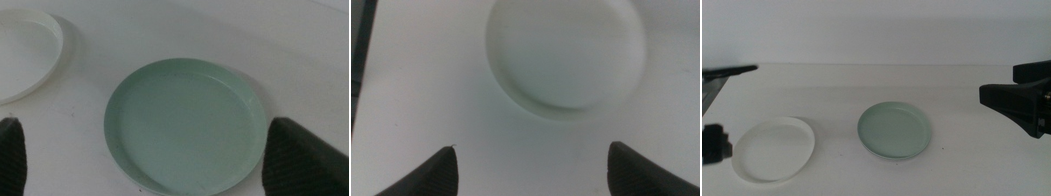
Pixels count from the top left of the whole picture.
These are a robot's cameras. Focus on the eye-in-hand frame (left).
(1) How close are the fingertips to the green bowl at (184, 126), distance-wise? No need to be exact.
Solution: 37 cm
